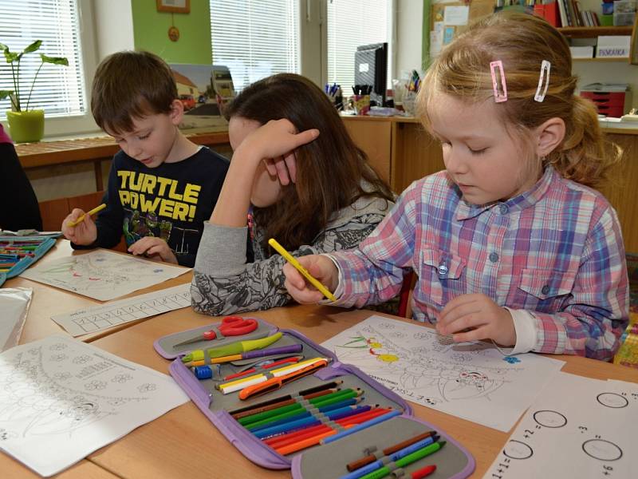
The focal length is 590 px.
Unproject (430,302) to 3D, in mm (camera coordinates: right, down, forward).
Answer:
(206, 116, 1082)

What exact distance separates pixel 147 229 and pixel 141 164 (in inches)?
8.4

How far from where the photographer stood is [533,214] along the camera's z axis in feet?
3.17

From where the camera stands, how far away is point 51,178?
2.31 m

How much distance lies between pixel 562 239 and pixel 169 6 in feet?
8.33

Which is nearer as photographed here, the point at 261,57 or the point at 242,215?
the point at 242,215

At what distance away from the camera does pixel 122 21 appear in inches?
107

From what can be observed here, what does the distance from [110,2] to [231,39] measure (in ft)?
3.05

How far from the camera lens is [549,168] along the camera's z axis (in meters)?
0.98

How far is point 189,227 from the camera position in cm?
163

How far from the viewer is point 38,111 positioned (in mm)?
2404

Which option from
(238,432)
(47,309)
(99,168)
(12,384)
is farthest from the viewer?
(99,168)

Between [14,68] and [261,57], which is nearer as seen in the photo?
[14,68]

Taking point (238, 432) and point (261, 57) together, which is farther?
point (261, 57)

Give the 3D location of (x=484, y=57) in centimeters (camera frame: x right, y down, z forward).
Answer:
(25, -27, 87)

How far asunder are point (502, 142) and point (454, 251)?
24 cm

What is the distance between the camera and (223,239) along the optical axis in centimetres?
105

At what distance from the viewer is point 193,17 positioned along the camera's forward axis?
3.06 m

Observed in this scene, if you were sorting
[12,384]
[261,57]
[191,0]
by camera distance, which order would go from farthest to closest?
[261,57] > [191,0] > [12,384]

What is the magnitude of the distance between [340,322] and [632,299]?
2.50 m

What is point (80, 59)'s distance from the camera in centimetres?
274

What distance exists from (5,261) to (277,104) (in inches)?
27.6

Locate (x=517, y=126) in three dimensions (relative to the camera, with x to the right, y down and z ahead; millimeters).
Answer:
(292, -166, 861)
